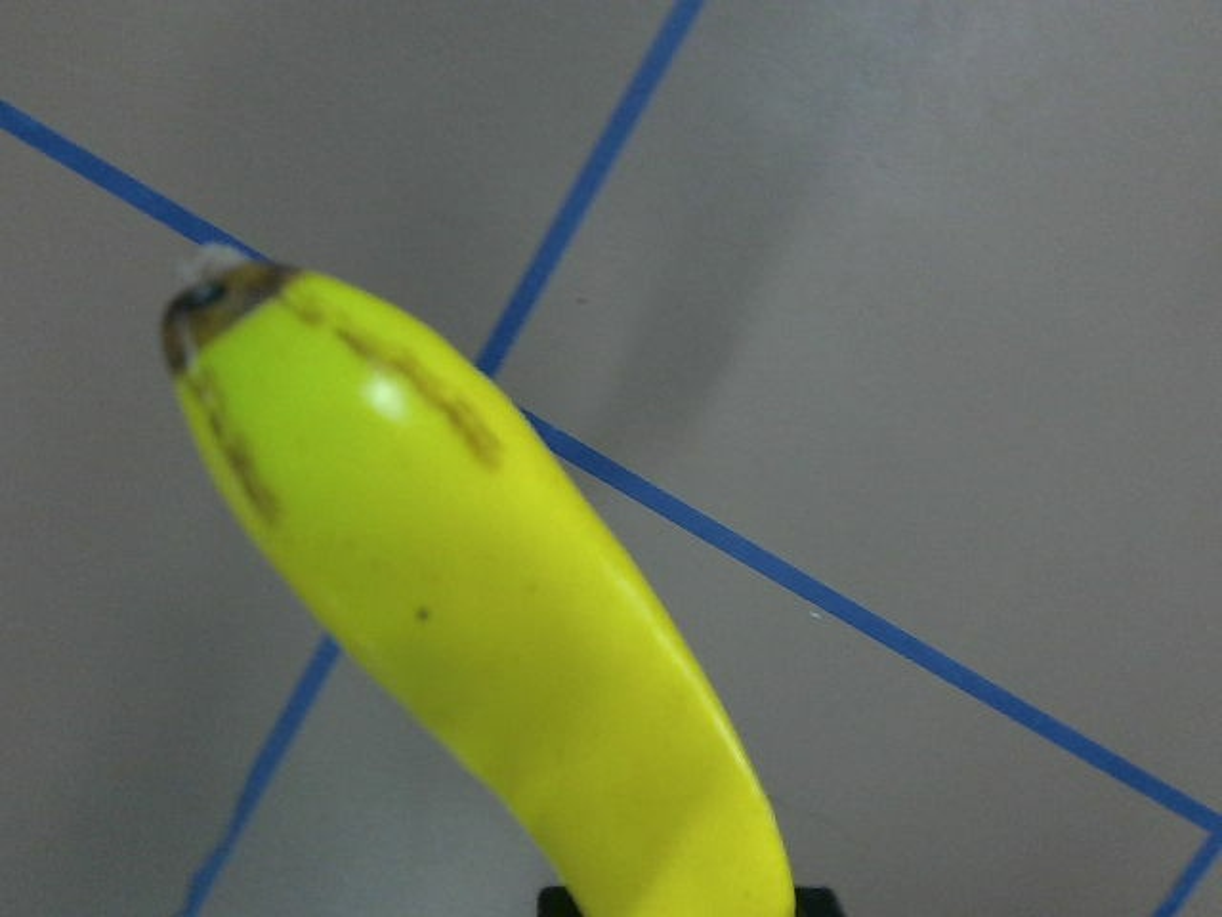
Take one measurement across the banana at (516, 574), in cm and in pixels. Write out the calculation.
Real size ≈ 3.7 cm
Edge pixels: (383, 684), (594, 511)
Size in the image = √((594 − 383)² + (684 − 511)²) = 273 px
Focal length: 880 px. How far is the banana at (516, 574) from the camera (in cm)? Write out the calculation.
Distance = focal length × real size ÷ size in the image = 880 × 3.7 ÷ 273 = 11.9 cm
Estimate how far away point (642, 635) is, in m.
0.12
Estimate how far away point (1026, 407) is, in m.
0.38
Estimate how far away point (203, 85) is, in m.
0.36
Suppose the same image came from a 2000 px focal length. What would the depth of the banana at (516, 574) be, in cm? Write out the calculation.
Distance = focal length × real size ÷ size in the image = 2000 × 3.7 ÷ 273 = 27.1 cm
